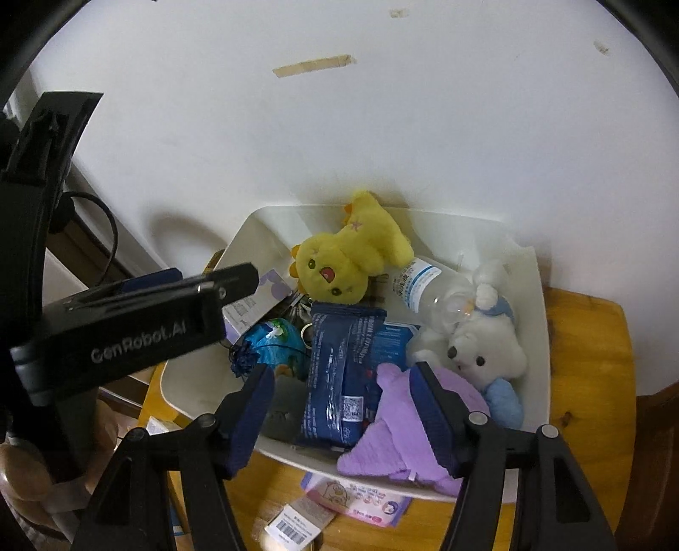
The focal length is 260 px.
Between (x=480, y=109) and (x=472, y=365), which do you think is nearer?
(x=480, y=109)

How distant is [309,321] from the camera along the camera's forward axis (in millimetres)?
261

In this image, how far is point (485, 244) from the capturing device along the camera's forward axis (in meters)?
0.228

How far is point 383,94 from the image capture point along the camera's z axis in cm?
15.1

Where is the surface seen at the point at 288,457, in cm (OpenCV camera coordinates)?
(-3.6, 11.0, 14.9)

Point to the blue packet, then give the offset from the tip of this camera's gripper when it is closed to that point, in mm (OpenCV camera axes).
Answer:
[344, 373], offset (0, 17, 41)

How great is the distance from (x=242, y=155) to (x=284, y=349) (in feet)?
0.678

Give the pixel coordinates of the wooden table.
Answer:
(586, 339)

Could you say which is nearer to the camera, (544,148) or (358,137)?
(544,148)

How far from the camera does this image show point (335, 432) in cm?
16.2

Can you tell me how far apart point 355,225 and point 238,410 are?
0.178 metres

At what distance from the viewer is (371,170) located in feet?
0.704

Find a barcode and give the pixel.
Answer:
(297, 521)

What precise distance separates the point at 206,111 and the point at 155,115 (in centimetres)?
10.1

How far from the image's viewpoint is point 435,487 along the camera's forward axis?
0.122 meters

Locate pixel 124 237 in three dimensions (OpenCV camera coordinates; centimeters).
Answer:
(-52.5, -13.3, 46.7)

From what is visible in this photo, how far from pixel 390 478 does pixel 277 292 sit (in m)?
0.197

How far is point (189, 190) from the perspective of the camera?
0.320 m

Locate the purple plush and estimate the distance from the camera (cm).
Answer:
(408, 420), 14.2 cm

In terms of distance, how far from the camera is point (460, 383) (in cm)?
15.3

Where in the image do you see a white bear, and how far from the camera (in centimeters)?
(480, 352), 18.2 centimeters

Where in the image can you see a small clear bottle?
(420,284)

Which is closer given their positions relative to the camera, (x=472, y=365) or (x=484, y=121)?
(x=484, y=121)
